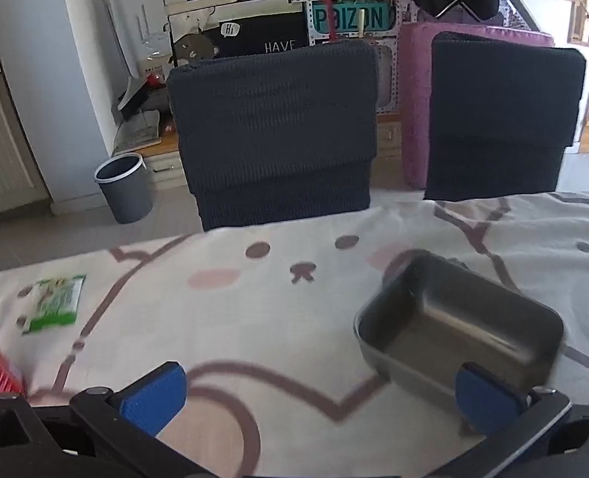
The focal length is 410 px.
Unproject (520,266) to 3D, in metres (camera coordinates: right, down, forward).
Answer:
(0.216, 0.024, 0.347)

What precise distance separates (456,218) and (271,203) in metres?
0.494

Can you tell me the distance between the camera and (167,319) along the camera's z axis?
0.343 m

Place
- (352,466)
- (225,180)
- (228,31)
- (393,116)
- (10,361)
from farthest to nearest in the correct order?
1. (393,116)
2. (228,31)
3. (225,180)
4. (10,361)
5. (352,466)

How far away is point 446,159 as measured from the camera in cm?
90.0

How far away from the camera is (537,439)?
0.211ft

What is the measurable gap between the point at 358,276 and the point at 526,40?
171.1 centimetres

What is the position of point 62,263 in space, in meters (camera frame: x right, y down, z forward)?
(-0.272, 0.024, 0.423)

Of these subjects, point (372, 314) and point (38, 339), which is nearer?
point (372, 314)

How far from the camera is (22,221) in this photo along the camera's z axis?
6.663ft

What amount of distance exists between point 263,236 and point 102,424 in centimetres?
34.8

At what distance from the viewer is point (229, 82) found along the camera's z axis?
67.0 cm

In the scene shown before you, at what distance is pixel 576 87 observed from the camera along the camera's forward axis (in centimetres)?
72.6

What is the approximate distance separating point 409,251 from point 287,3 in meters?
1.567

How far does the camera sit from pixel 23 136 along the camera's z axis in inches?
69.18

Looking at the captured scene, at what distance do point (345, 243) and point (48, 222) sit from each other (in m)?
2.109

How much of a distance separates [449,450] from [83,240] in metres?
1.932

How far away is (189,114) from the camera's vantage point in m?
0.688

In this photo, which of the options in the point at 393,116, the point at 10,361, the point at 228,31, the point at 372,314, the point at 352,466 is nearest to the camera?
the point at 352,466

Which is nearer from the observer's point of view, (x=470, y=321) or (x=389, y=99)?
(x=470, y=321)

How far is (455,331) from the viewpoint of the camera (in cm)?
30.0

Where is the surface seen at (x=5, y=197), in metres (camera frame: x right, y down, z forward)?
(-1.713, -0.281, 1.965)

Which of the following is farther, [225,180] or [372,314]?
[225,180]
